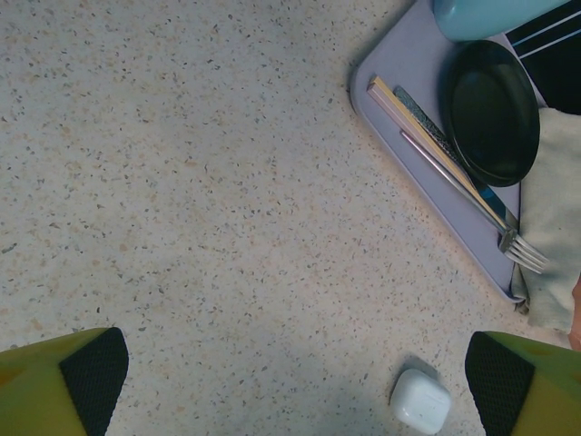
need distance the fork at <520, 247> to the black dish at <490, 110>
I'd say 15.1 cm.

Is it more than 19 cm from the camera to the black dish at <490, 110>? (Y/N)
Y

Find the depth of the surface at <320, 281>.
28.2 cm from the camera.

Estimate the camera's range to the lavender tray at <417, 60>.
Somewhere near 33.4 cm.

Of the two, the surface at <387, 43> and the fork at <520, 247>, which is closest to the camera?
Pretty sure it's the surface at <387, 43>.

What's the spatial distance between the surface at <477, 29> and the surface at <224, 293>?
Around 33.5 cm.

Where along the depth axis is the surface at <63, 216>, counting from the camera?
20.6 cm, roughly.

